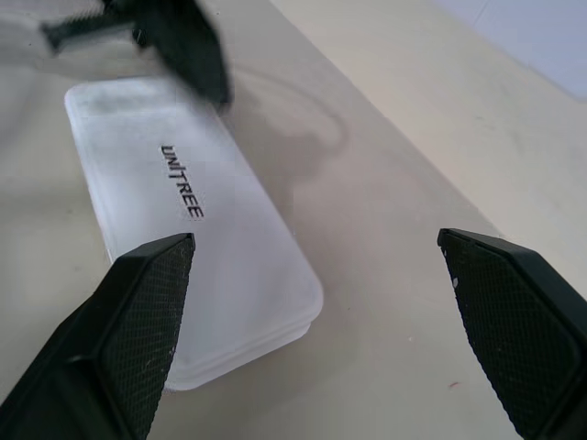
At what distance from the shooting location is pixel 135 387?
0.210ft

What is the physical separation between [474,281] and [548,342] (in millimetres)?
24

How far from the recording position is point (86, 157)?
201 mm

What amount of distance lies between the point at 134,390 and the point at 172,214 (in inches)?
5.20

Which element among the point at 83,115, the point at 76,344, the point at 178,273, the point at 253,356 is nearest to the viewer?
the point at 76,344

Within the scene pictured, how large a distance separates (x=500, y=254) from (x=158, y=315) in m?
0.073

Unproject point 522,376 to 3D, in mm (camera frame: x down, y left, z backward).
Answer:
(30, -44, -67)

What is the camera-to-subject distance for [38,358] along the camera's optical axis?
55 millimetres

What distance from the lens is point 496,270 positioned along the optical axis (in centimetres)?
7.5

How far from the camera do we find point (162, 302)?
0.078 metres

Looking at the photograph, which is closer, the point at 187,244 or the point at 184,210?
the point at 187,244

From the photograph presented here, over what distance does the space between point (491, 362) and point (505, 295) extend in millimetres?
16

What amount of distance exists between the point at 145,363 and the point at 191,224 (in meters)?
0.122

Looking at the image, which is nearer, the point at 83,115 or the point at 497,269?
the point at 497,269

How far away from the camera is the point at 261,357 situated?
16.3 cm

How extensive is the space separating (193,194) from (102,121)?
0.260ft

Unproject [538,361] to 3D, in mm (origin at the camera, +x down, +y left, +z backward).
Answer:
(25, -44, -63)

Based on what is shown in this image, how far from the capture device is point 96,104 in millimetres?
226

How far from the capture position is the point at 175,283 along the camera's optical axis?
87 mm

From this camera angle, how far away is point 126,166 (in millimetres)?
202

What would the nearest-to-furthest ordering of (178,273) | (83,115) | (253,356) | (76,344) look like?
(76,344), (178,273), (253,356), (83,115)

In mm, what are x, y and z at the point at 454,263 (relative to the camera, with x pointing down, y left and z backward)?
(12, -44, -95)

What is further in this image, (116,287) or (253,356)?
(253,356)
